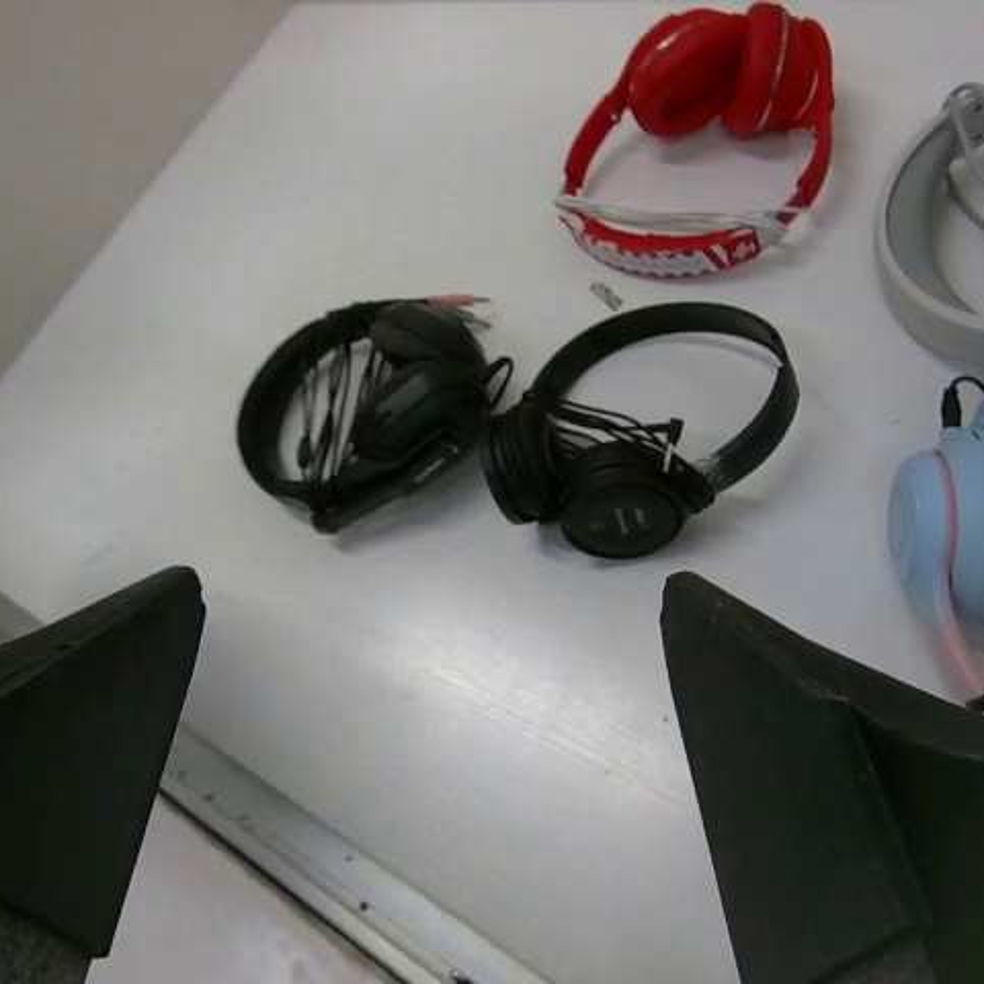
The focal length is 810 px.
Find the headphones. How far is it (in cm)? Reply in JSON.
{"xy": [597, 472], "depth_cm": 42.5}
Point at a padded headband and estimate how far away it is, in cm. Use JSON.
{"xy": [611, 337], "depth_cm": 52.3}
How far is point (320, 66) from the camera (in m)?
0.829
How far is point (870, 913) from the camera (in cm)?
7.4
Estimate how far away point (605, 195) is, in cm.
60.1
